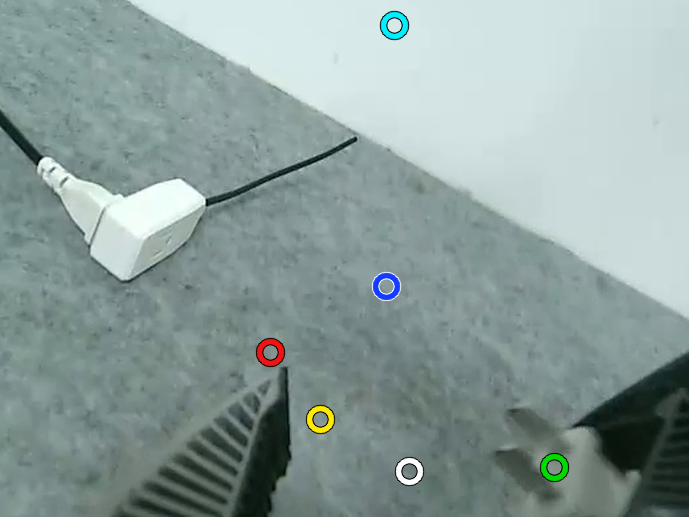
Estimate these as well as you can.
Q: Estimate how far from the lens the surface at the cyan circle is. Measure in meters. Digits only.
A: 0.351
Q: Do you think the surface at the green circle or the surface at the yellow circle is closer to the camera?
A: surface at the green circle
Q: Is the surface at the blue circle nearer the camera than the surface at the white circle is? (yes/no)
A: no
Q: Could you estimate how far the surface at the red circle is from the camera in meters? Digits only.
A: 0.220
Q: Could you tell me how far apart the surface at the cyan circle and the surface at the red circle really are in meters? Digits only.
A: 0.221
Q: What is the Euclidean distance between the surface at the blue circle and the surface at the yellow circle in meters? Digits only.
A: 0.078
